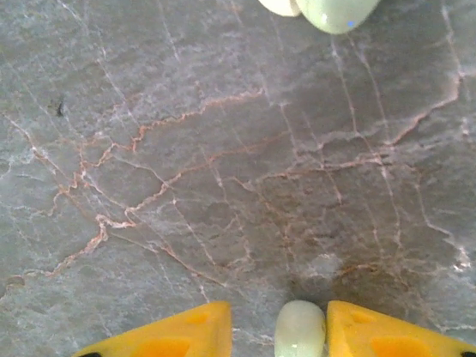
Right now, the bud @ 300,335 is 8 mm from the gripper tips.
